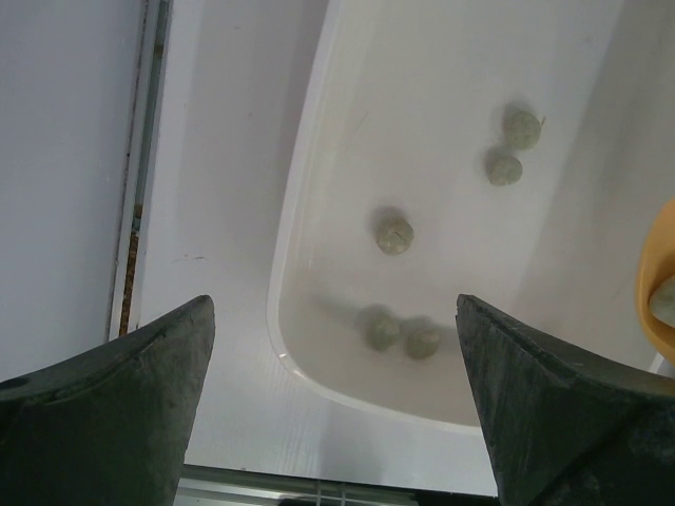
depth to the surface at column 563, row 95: 36.4cm
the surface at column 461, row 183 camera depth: 37.5cm
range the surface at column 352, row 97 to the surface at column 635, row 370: 31.8cm
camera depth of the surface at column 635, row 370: 7.9cm
